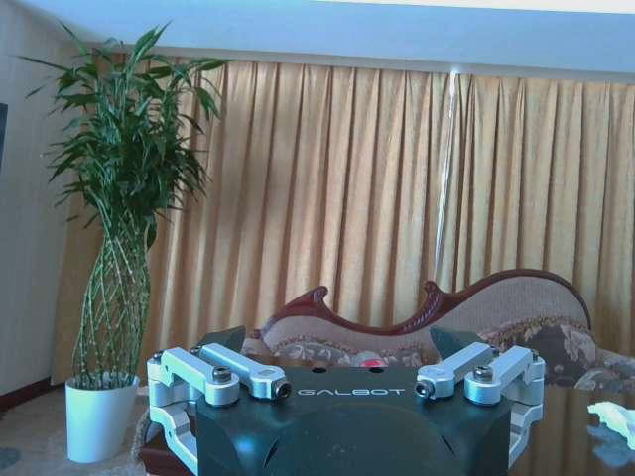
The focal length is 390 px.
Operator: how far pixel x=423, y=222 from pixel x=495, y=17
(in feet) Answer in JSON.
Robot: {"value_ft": 3.9}
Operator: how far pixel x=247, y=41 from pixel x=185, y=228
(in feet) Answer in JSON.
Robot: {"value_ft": 4.1}
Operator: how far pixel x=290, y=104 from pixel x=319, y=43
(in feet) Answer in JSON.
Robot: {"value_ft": 1.5}
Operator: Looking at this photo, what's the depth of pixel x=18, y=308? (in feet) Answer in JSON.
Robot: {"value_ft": 7.6}
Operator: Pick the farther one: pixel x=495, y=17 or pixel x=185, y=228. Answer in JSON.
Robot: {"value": "pixel x=185, y=228"}
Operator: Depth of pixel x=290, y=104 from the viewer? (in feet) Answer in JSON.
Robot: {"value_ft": 8.7}
